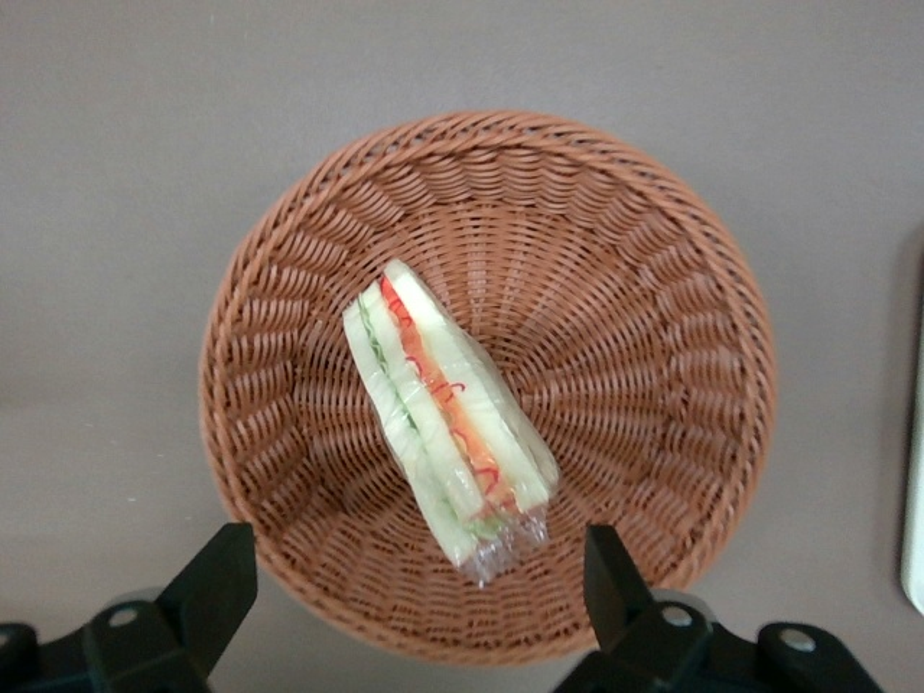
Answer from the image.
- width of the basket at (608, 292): 28.7 cm.
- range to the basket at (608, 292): 31.4 cm.
